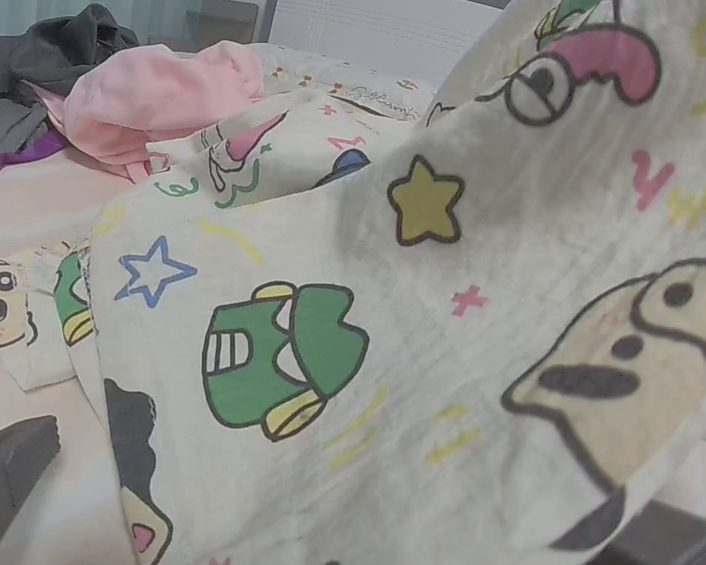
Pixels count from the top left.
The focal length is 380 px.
Does the surface at x=124, y=345 appear closer to the camera than the surface at x=240, y=13 in this picture?
Yes

Looking at this photo, what's the depth of the surface at x=70, y=95?
21.0 centimeters

how far away is the surface at x=5, y=27 from the camera in this shot
69.5 centimeters

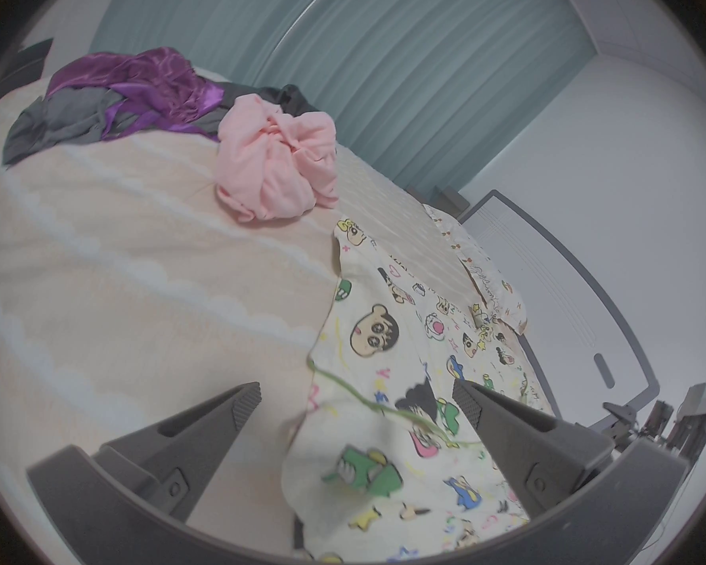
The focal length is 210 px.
Does the surface at x=293, y=231 appear closer to the camera than the surface at x=229, y=340 in this picture?
No

Looking at this photo, what's the depth of the surface at x=371, y=430?
12.0 centimeters

how far away is the surface at x=460, y=374 from the camera in this shot
24.1 centimeters

